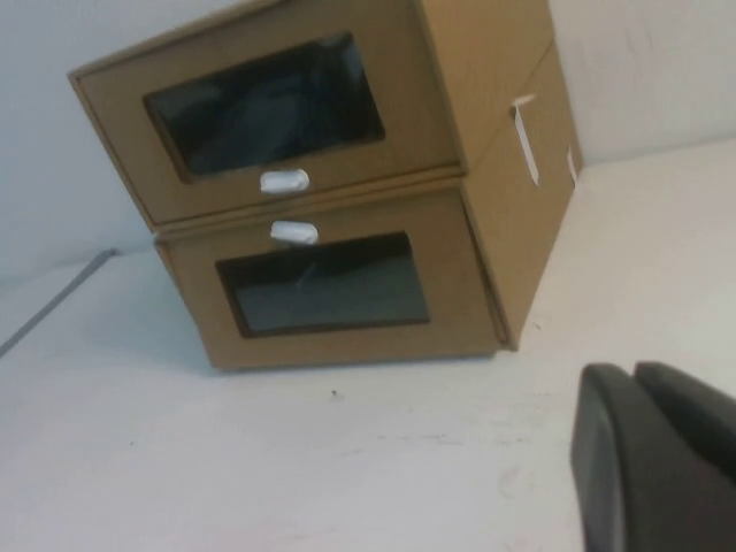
depth from camera for the thin white strip at (524, 140)
(in mm) Leave out the unit.
579
camera to the spot at (188, 252) distance pls
(in mm) Leave out the unit.
583
Is it the case that the spot at (498, 501) lies farther from the camera than the spot at (559, 41)?
no
What distance is the spot at (281, 91) from the camera at (mm)? Leave out the unit.
476
Find the distance between the spot at (24, 492) and the camera. (in mm) Leave out the unit.
585
If I'm looking through this camera, how far away is the spot at (327, 251) (mm)? Leave out the unit.
532
